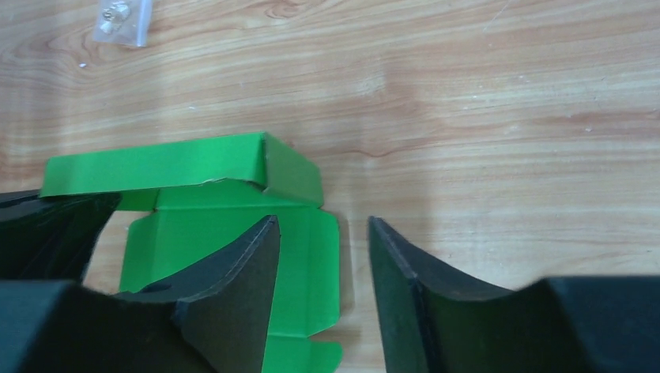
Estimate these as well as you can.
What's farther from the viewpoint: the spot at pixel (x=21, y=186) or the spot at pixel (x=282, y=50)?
Of the pair the spot at pixel (x=21, y=186) and the spot at pixel (x=282, y=50), the one farther out is the spot at pixel (x=21, y=186).
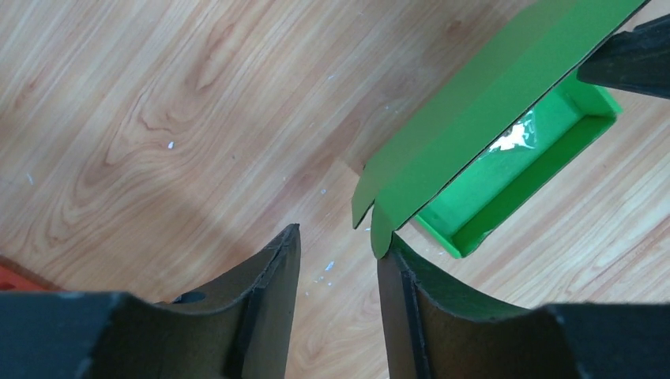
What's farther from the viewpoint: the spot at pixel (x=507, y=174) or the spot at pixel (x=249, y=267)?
Of the pair the spot at pixel (x=507, y=174) and the spot at pixel (x=249, y=267), the one farther out is the spot at pixel (x=507, y=174).
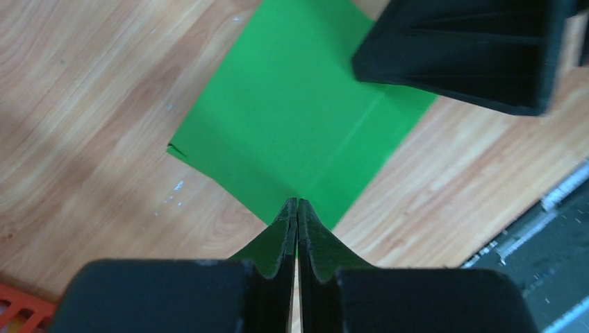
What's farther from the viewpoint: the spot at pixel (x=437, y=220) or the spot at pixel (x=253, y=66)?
Of the pair the spot at pixel (x=437, y=220) and the spot at pixel (x=253, y=66), the one farther out is the spot at pixel (x=437, y=220).
